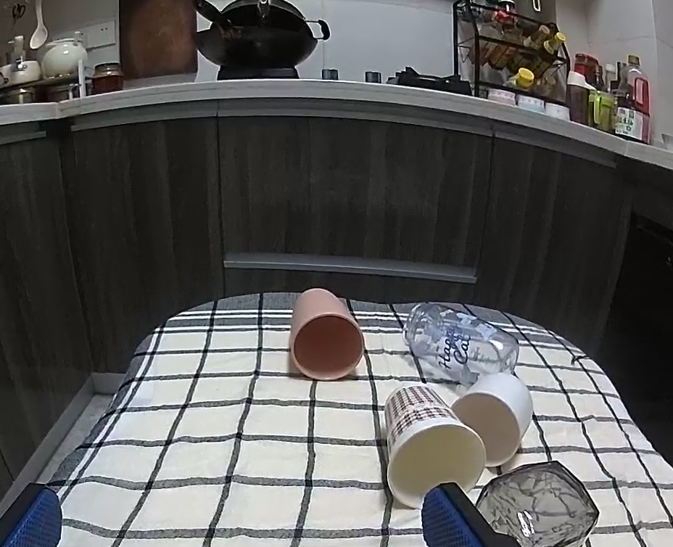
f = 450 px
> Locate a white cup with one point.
497,412
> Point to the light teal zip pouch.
I can't spot any light teal zip pouch.
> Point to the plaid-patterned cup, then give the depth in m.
432,449, 0.288m
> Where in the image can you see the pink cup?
324,336
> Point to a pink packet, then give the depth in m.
This image doesn't seem to have a pink packet in it.
